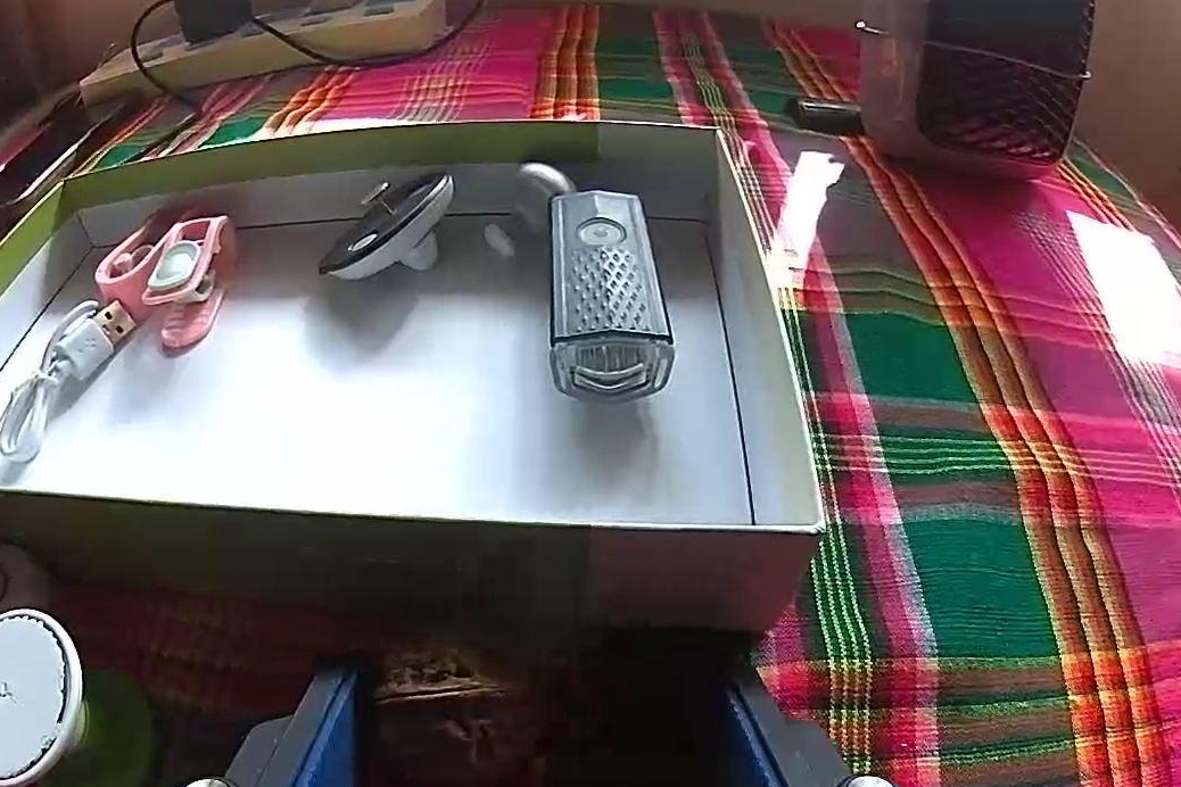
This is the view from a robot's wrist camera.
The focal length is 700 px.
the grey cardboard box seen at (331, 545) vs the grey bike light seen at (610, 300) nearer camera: grey cardboard box
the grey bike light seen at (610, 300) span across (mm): 26
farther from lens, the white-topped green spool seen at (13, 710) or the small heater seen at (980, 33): small heater
